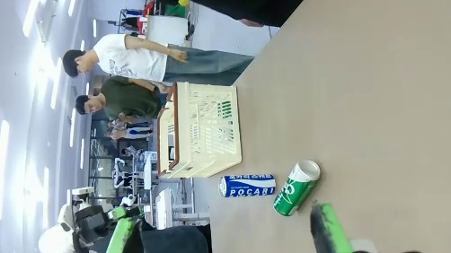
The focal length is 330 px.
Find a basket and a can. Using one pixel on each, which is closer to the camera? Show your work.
Basket: at (198, 124), depth ≈ 95.8 cm
Can: at (305, 175), depth ≈ 58.4 cm
Compare the depths: 58.4 < 95.8
Closer to the camera: can
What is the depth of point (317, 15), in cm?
62.2
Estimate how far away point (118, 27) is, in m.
5.154
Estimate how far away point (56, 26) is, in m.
4.103
